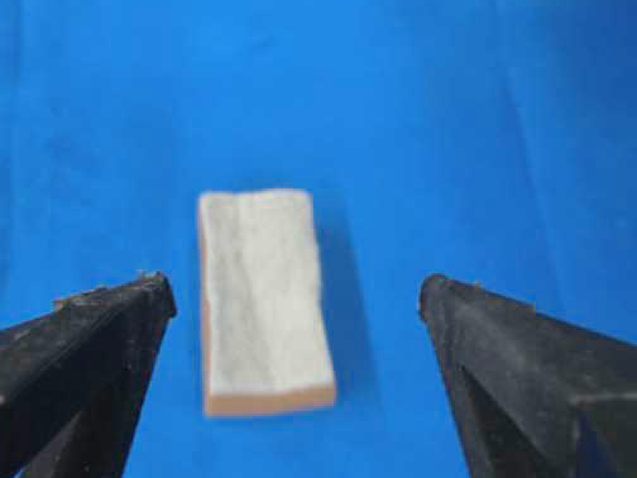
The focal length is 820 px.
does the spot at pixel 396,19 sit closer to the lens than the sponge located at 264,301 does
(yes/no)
no
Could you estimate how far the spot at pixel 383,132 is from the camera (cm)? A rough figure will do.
48
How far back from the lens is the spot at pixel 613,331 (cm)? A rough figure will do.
42
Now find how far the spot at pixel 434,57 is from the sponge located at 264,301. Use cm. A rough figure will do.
21
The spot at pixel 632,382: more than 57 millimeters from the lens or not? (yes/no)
yes
